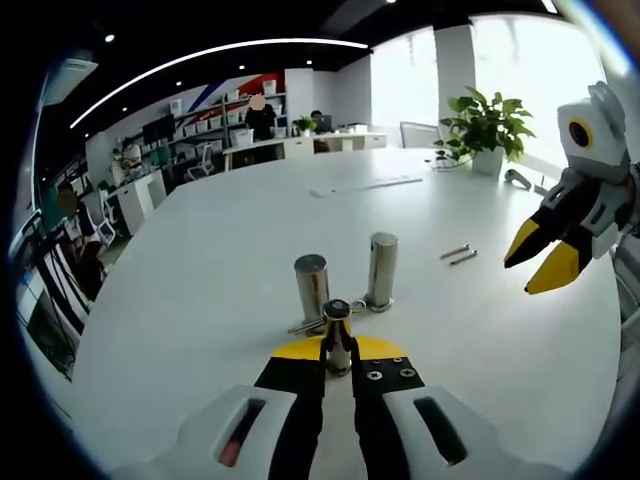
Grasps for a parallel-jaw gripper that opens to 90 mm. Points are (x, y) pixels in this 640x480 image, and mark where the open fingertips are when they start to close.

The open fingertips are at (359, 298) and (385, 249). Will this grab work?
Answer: Yes

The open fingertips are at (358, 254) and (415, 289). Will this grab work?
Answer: Yes

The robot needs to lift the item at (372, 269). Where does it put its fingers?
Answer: [[354, 269], [407, 275]]

